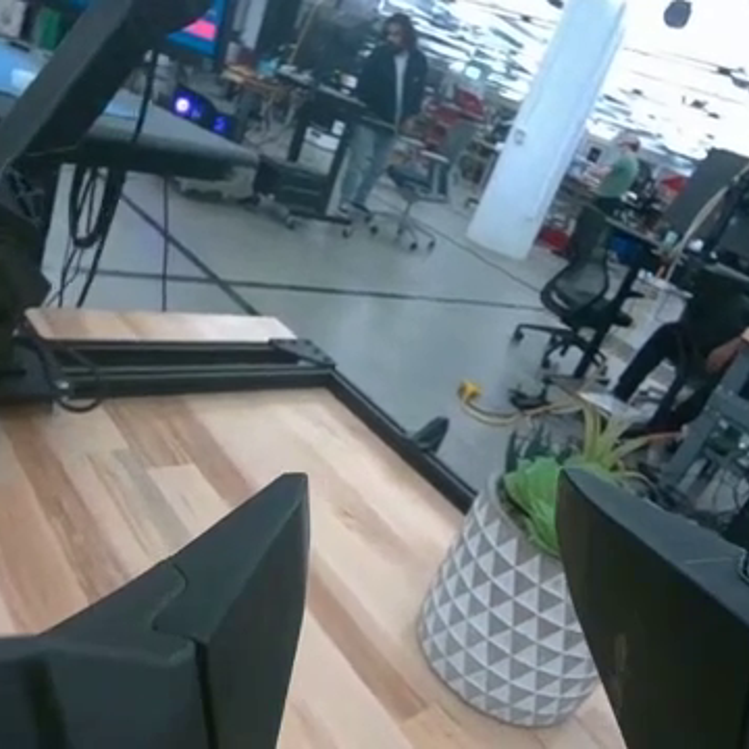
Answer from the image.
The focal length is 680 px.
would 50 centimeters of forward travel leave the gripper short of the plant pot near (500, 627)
No.

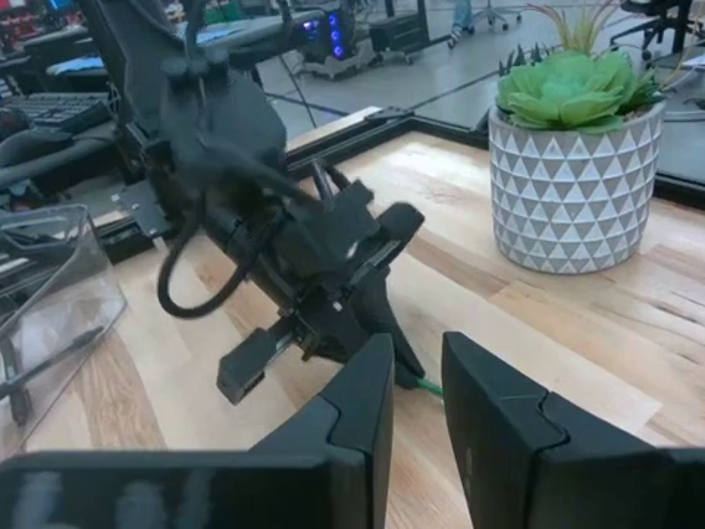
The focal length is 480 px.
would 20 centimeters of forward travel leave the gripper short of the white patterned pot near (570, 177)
Yes.

